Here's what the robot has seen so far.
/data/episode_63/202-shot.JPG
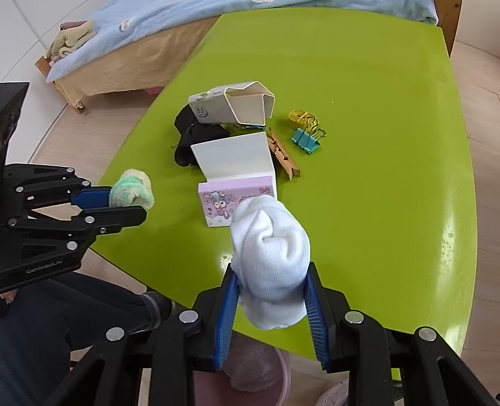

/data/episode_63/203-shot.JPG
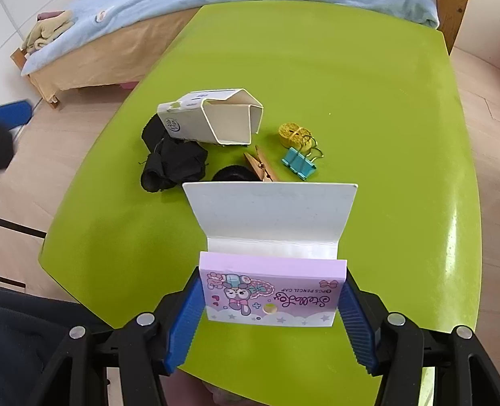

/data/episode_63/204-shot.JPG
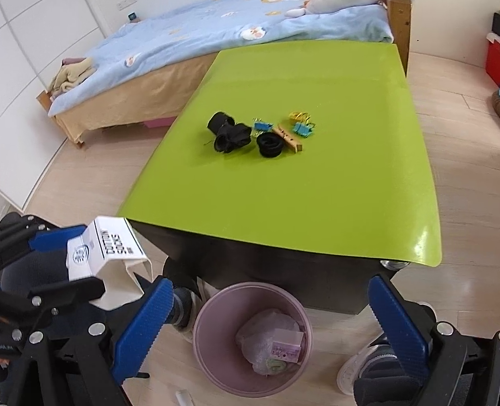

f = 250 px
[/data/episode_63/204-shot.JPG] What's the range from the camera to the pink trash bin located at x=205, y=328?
about 41 cm

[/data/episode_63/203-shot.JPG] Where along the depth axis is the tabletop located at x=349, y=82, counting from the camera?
about 24 cm

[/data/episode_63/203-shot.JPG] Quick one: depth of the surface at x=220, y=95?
about 16 cm

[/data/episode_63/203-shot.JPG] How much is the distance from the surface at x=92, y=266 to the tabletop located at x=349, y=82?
about 32 cm

